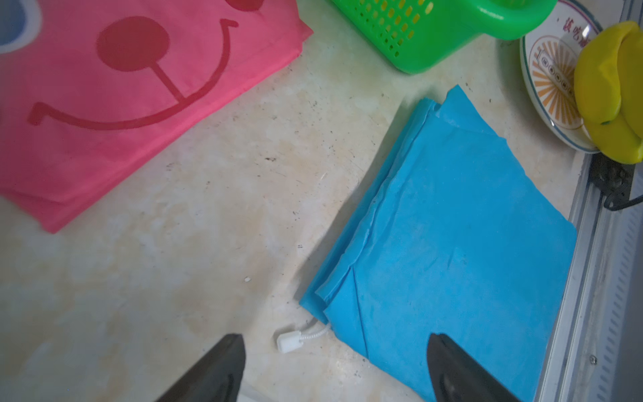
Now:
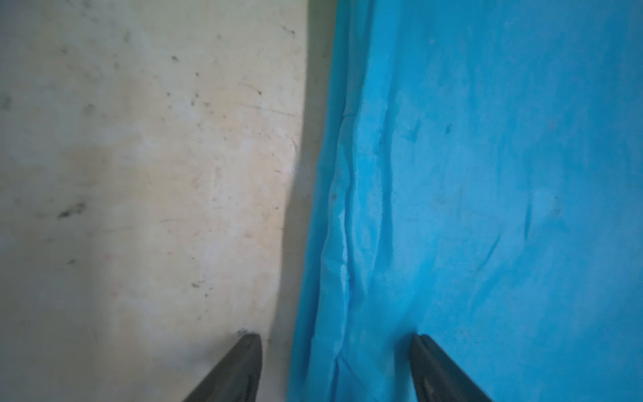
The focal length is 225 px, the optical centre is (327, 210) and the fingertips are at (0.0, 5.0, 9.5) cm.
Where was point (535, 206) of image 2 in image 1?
[454, 254]
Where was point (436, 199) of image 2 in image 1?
[413, 226]
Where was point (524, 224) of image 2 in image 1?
[448, 260]
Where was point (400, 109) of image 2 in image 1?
[408, 185]
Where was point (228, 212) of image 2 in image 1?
[321, 191]
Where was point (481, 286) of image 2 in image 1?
[424, 279]
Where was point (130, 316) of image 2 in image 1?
[263, 209]
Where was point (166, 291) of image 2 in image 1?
[282, 207]
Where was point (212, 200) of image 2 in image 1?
[318, 184]
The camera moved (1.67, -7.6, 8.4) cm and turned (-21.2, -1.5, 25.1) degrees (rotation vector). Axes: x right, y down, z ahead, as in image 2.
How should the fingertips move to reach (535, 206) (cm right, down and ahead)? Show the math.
Match in image 1: (454, 254)
Lens distortion: small, but non-square pixels can throw off triangulation
Depth by eye: about 10.7 cm
Right of the camera = (x - centre x) * depth / focal length = (535 - 327) * 10.7 / 225 = 9.9 cm
Down from the camera = (y - centre y) * depth / focal length = (206 - 210) * 10.7 / 225 = -0.2 cm
From the fingertips = (right, down, depth) - fingertips = (9.9, -0.2, 10.7) - (0.0, 5.0, 9.5) = (9.9, -5.2, 1.2) cm
If I closed now, would that point be between the fingertips? no
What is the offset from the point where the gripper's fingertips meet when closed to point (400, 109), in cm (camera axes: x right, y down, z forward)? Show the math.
Match in image 1: (408, 185)
Lens distortion: small
With the camera's turn undone = (408, 185) rotated by (21.2, 1.5, -25.1) degrees = (386, 54)
Disparity in y = 54 - 109 = -55 px
Pixels from centre = 54 - 210 = -156 px
Depth = (focal length * move down - pixels from centre * move ahead) / disparity = (225 * (-7.6) - (-156) * 8.4) / (-55) = (-1710 - (-1310.4)) / (-55) = -399.6 / (-55) = 7.3 cm
Right of the camera: about 2.4 cm
Down from the camera: about -3.1 cm
From the fingertips = (right, down, depth) - fingertips = (2.4, -3.1, 7.3) - (0.0, 5.0, 9.5) = (2.4, -8.1, -2.2) cm
If I closed now, would that point be between the fingertips? no
